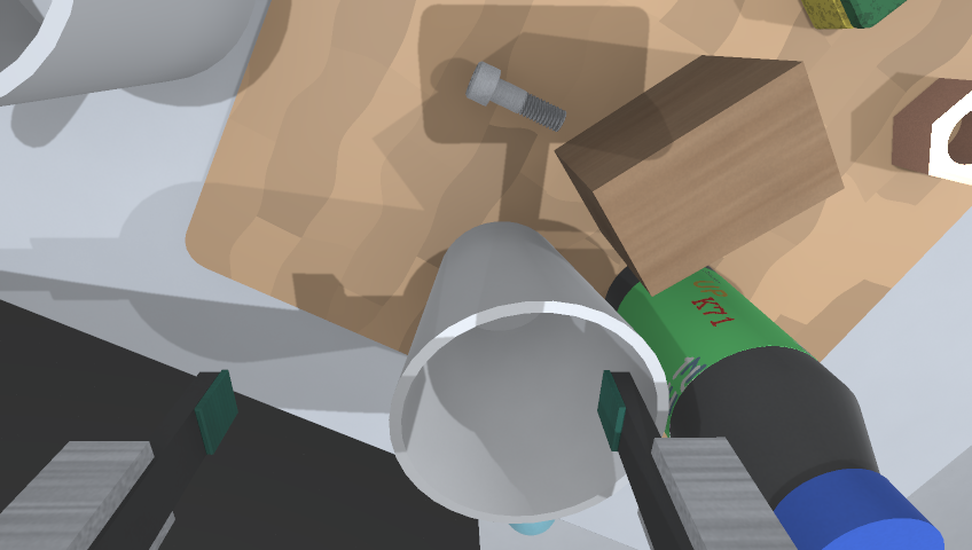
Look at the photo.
Input: Is the spot at [174, 347] left or right of the gripper, and by how much?
Output: 10.9 cm to the left.
Input: Which one's closer to my fingers, the block near [703, 164] or the nut?
Output: The block.
Input: Which way should I jog the tool to line it up with the bolt, left or right?
Output: Right.
